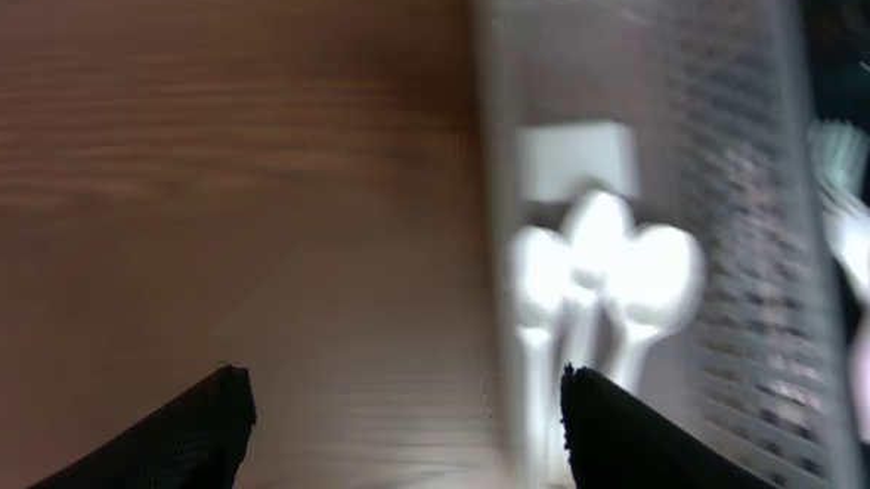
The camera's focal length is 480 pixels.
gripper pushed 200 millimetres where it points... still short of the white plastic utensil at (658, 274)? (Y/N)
N.
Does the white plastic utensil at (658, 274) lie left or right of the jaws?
Right, I think.
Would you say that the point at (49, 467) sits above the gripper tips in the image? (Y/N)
N.
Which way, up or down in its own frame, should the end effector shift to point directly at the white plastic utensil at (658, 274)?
Move down.
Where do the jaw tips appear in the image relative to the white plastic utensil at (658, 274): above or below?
The jaw tips appear below the white plastic utensil at (658, 274) in the image.
